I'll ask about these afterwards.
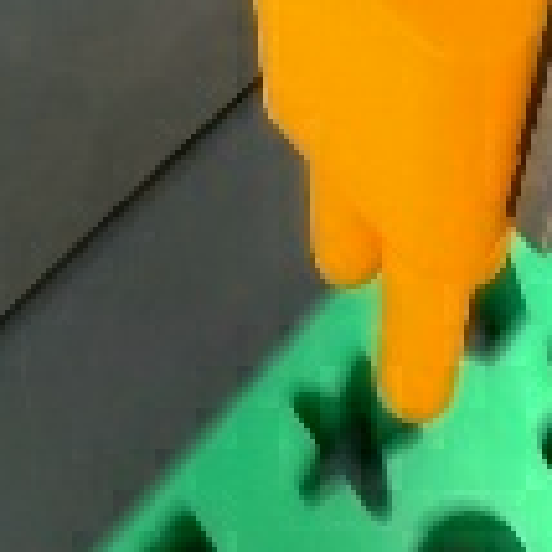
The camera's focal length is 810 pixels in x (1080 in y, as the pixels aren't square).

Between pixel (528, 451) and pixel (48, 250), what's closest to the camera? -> Pixel (528, 451).
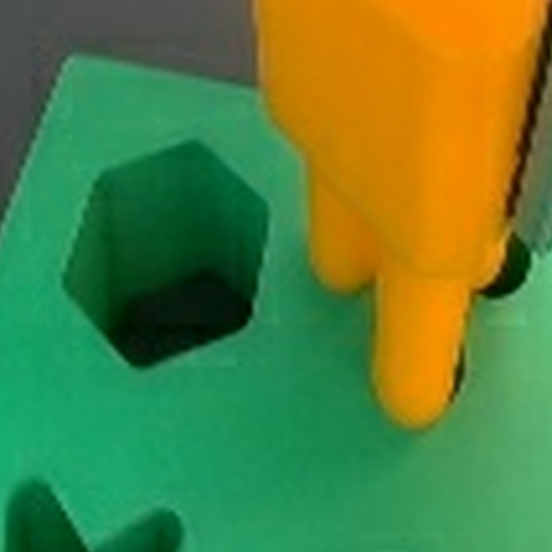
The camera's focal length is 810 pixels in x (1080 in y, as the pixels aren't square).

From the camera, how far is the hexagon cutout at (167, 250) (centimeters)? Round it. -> ~25cm.
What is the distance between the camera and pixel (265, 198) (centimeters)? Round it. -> ~21cm.
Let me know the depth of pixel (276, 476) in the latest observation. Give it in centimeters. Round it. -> ~18cm.
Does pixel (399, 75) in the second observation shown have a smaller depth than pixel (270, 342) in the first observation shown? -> Yes.
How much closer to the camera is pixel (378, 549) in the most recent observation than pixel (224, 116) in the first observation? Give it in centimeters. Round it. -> 30cm.
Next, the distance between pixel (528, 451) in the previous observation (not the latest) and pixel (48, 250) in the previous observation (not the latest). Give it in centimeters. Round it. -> ~25cm.
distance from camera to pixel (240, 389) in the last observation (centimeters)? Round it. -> ~19cm.
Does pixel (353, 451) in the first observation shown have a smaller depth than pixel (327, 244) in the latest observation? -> No.
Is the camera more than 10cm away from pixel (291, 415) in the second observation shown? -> Yes.
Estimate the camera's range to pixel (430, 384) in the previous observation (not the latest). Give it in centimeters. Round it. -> ~18cm.
